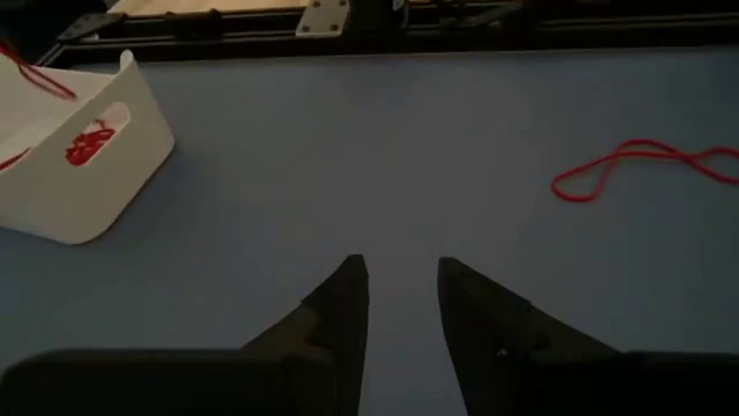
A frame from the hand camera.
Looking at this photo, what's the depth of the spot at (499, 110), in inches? Looks like 12.4 inches.
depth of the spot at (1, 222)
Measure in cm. The depth is 27.5 centimeters.
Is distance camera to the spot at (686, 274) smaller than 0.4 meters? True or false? true
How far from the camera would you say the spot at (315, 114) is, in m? 0.336 meters from the camera.
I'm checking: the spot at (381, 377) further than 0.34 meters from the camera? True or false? false
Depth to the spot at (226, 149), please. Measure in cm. It's roughly 32.2 centimeters from the lens.
